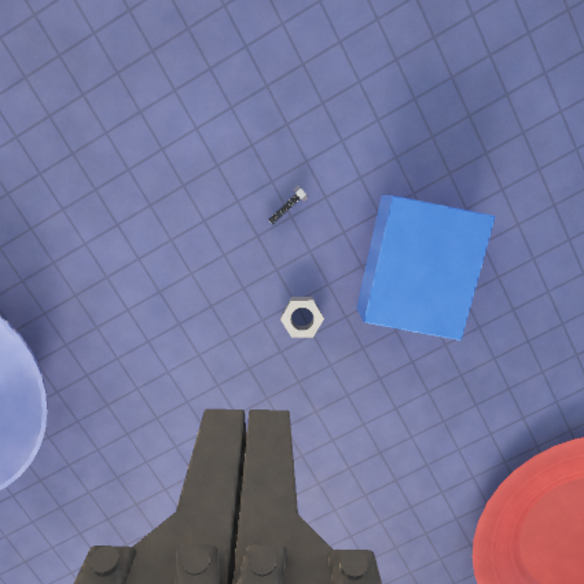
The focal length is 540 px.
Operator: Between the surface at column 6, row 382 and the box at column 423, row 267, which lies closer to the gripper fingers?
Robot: The box
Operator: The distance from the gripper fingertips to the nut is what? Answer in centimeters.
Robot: 25.2 cm
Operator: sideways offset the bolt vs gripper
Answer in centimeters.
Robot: Right: 0.5 cm
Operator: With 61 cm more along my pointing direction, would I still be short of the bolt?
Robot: No
